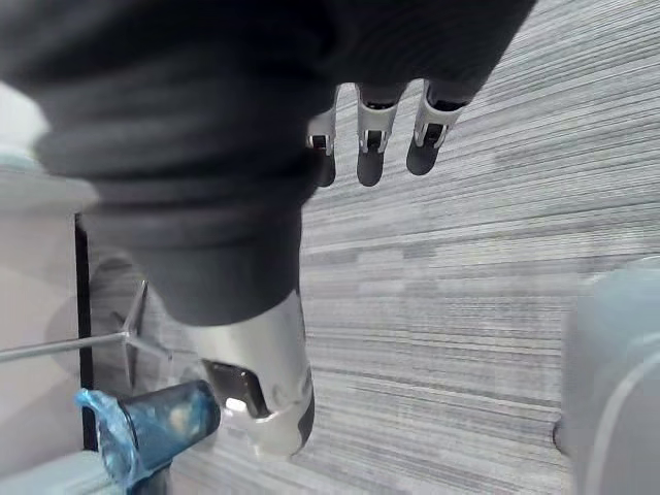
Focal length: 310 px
Does the camera see point (360, 352) from a shorter distance than point (267, 297)?
no
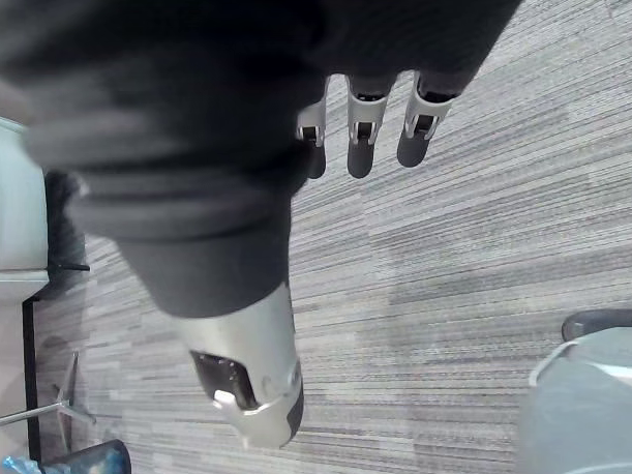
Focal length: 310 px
Does the camera see point (320, 147) from a shorter distance than point (366, 323)?
yes
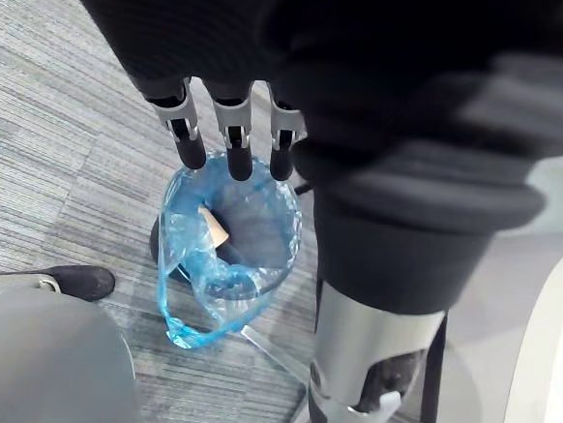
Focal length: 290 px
Does the camera see point (260, 365) from a shorter distance than point (459, 273)?
no
